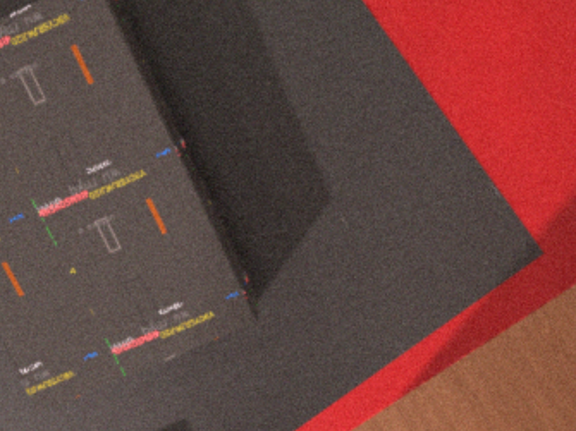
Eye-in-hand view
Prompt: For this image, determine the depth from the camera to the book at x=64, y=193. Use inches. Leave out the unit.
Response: 14.4

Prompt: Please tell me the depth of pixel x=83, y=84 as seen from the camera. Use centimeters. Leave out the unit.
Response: 35.5

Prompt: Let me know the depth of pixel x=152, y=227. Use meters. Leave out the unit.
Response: 0.370

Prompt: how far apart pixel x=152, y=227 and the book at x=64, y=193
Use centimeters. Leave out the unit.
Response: 4.2

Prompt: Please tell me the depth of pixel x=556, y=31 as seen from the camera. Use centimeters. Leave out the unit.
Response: 39.0

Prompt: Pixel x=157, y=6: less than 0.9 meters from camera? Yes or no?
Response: yes

